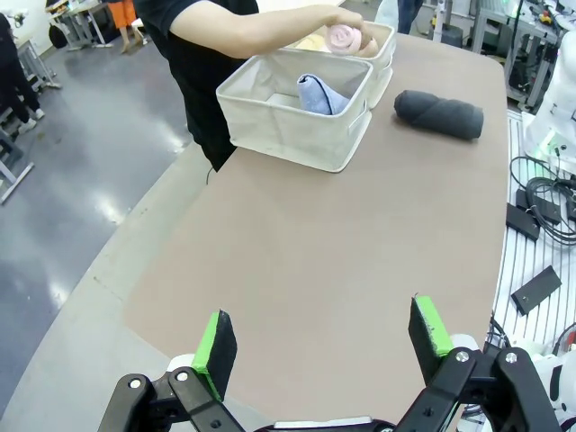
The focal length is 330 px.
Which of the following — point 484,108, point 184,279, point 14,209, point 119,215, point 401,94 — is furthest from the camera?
point 14,209

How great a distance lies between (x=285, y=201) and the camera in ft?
2.054

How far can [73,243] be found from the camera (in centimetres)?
176.5

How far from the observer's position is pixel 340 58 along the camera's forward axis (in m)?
0.651

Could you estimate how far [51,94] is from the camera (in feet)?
10.184

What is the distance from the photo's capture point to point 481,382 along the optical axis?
7.8 cm

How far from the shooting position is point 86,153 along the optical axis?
7.431 ft

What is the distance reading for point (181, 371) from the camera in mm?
90

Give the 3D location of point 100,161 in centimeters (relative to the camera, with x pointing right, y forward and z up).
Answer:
(-141.1, 217.4, 43.8)

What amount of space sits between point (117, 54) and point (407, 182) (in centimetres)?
407.8

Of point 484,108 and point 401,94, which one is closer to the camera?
point 401,94

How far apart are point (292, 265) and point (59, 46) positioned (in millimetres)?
5321

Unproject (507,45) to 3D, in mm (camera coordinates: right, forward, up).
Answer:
(1904, 2052, 1496)

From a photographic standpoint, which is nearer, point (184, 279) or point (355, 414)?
point (355, 414)

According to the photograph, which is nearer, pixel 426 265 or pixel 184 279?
pixel 426 265

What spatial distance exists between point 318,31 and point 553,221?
85.5 cm

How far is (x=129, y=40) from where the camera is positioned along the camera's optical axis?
10.735ft

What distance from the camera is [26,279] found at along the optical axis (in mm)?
1646

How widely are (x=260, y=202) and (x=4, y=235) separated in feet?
8.372

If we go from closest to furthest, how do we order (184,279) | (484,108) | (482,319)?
(482,319) < (184,279) < (484,108)

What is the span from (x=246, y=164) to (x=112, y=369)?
126.8 centimetres

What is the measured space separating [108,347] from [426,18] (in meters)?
4.147

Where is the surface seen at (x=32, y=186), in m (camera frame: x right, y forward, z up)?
(-2.143, 2.158, 0.274)
